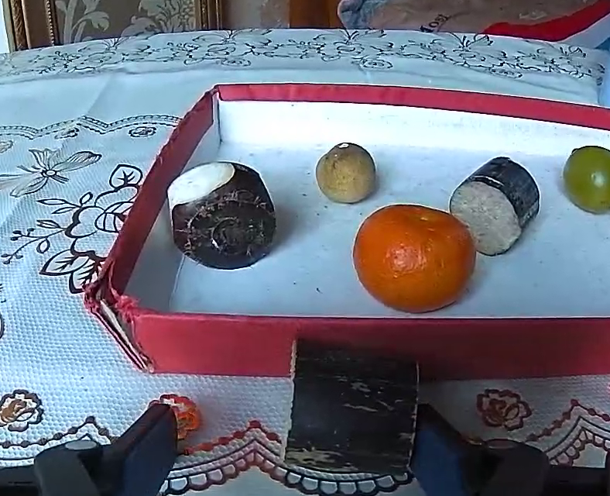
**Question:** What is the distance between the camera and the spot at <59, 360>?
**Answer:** 18.9 cm.

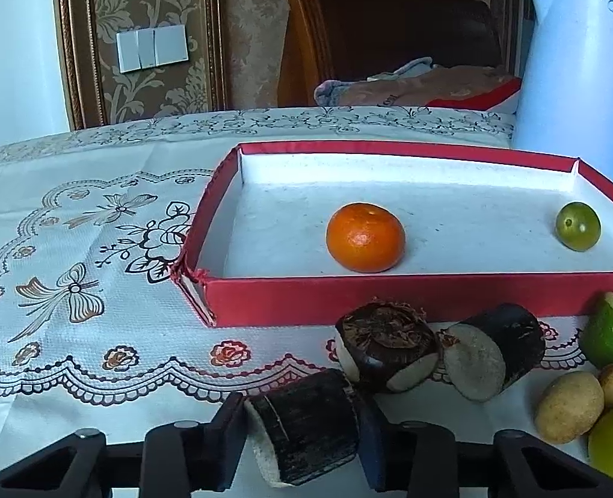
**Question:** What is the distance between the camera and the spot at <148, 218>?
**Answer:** 32.4 cm.

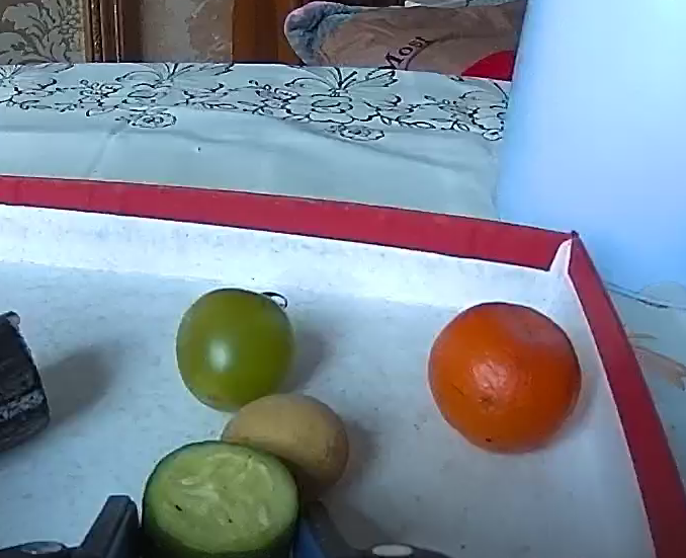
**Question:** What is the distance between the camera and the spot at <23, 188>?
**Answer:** 26.5 cm.

